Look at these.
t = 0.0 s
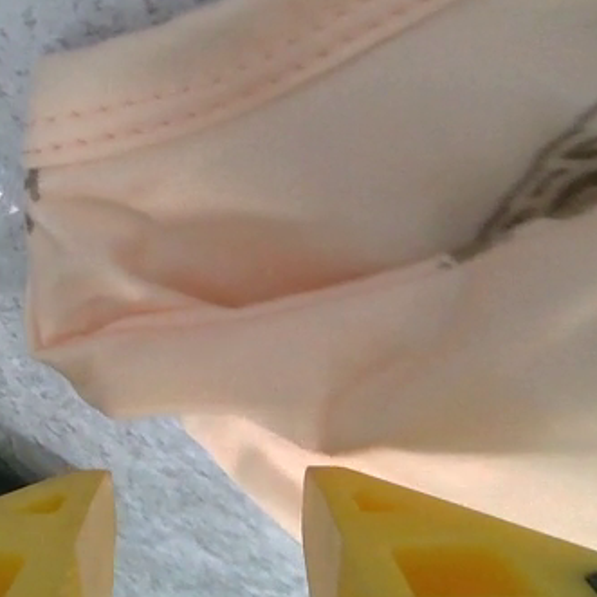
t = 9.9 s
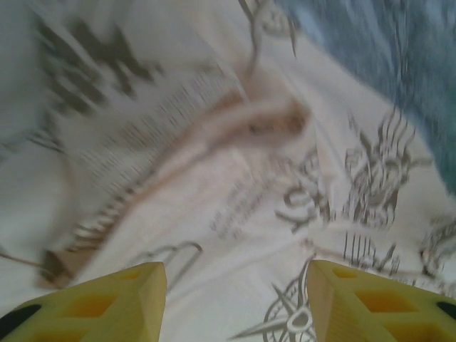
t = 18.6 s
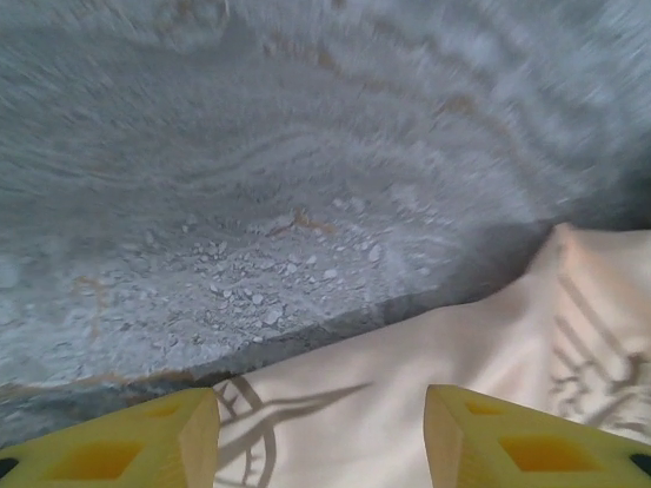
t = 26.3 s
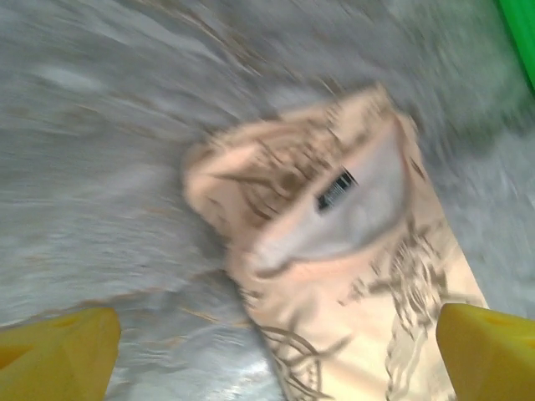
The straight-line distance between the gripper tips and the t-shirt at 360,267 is 0.153 m.
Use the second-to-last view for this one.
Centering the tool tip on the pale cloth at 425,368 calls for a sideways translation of 0.035 m to the right.
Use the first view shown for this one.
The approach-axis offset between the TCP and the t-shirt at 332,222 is 0.015 m.
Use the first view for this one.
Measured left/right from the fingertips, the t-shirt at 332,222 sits 0.016 m to the right.
